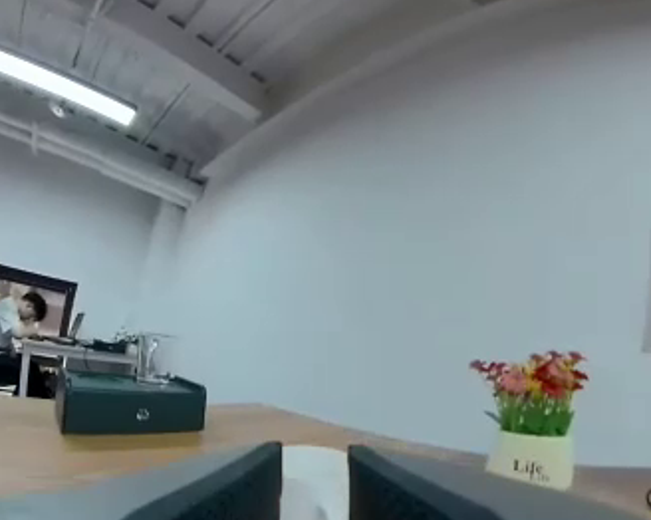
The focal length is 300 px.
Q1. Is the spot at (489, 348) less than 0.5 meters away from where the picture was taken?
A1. no

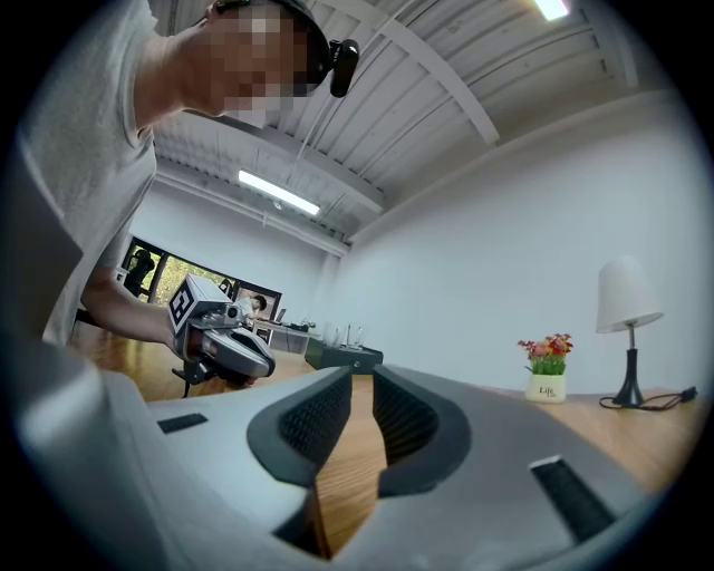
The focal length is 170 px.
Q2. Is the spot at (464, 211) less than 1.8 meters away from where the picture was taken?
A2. yes

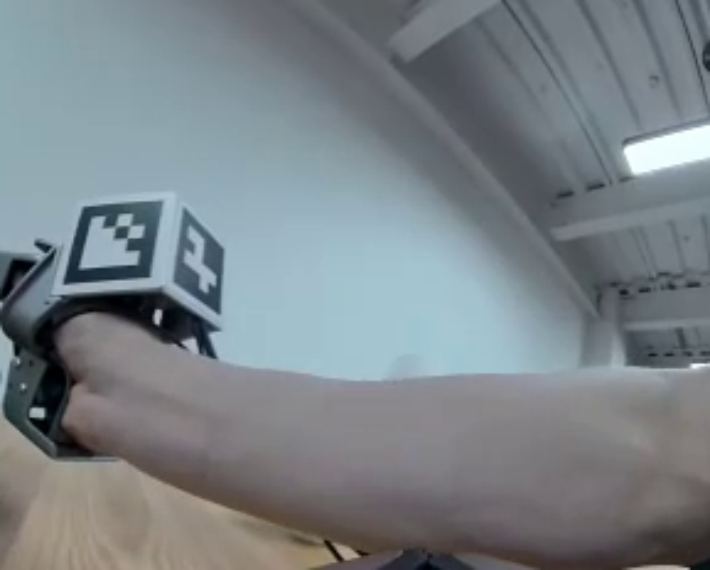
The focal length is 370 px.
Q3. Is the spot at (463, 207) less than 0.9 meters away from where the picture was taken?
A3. no

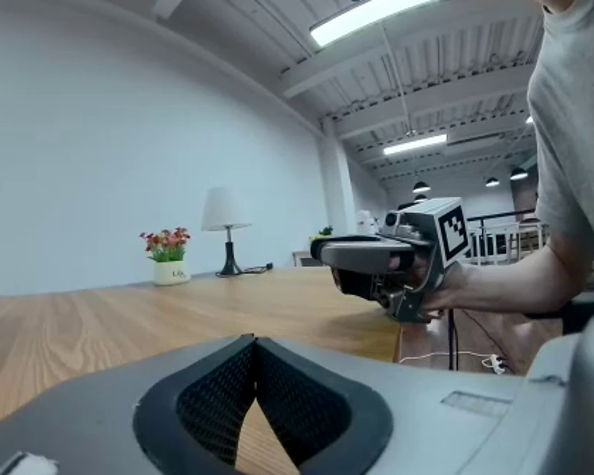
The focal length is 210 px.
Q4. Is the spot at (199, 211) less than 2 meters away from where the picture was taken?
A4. yes

